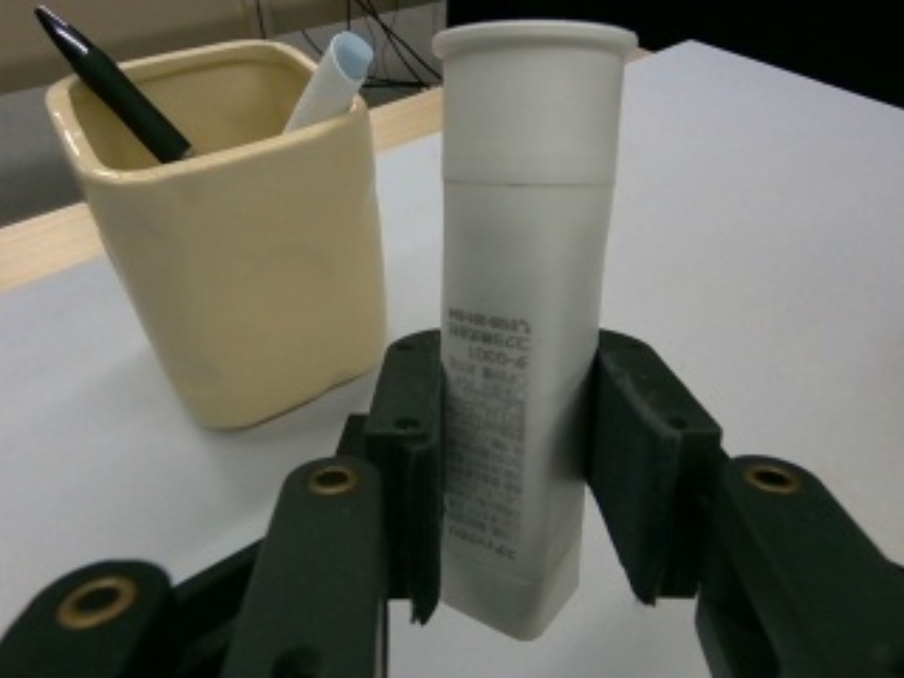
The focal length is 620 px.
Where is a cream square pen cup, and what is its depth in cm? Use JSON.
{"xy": [233, 266], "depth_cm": 18.0}
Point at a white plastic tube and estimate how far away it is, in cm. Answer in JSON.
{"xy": [524, 326], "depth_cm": 8.6}
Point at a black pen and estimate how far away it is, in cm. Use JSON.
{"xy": [105, 77], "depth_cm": 19.2}
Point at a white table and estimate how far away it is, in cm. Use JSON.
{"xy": [854, 255], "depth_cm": 33.5}
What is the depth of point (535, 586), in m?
0.095
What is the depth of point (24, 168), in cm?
169.7
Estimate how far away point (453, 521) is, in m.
0.098
